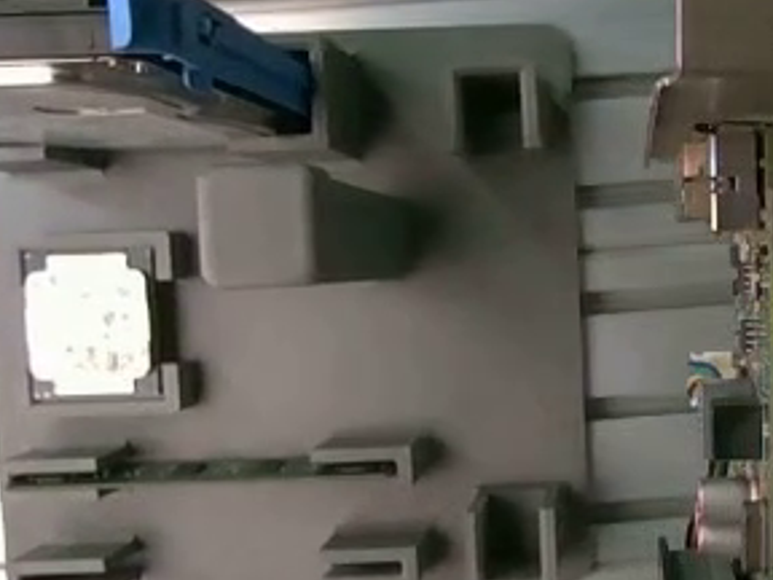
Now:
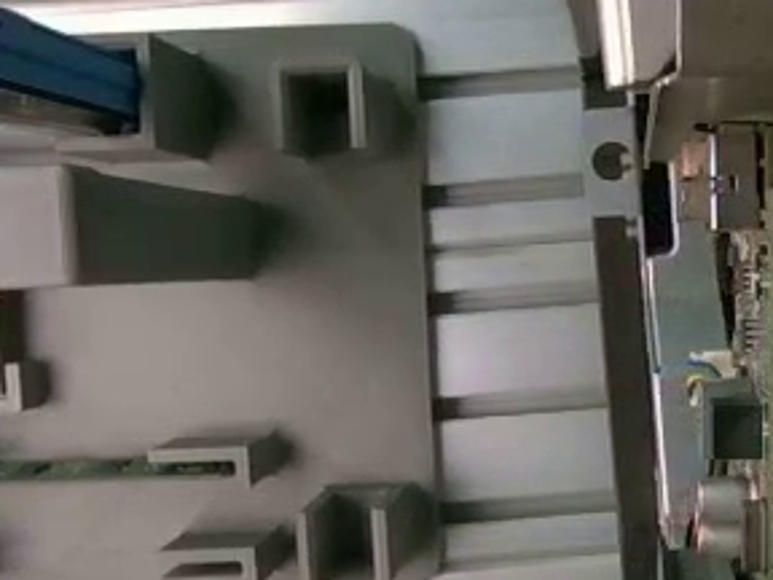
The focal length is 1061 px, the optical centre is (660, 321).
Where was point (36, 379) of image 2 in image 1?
[190, 380]
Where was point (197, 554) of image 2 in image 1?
[357, 554]
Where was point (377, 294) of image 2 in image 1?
[530, 294]
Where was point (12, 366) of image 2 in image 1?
[169, 366]
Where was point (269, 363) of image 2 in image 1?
[422, 363]
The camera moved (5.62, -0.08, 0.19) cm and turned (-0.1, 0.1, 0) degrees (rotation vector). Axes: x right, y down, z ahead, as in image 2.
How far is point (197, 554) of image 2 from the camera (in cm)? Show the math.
Same point in image 1: (357, 554)
Lens distortion: small
Corrected for the turn = (357, 554) rotated by (0.1, -0.1, 0) degrees = (355, 552)
Disparity in x = 355 − 197 = 158 px
Pixels from centre = 355 − 660 = -305 px
Depth = (focal length × move right − pixels from centre × move ahead) / disparity = (1061 × 5.62 − (-305) × 0.19) / 158 = (5962.82 − (-57.95)) / 158 = 6020.77 / 158 = 38.1 cm
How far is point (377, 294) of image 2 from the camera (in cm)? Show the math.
Same point in image 1: (530, 294)
Lens distortion: small
Corrected for the turn = (530, 294) rotated by (0.1, -0.1, 0) degrees = (528, 292)
Disparity in x = 528 − 377 = 151 px
Pixels from centre = 528 − 660 = -132 px
Depth = (focal length × move right − pixels from centre × move ahead) / disparity = (1061 × 5.62 − (-132) × 0.19) / 151 = (5962.82 − (-25.08)) / 151 = 5987.9 / 151 = 39.7 cm
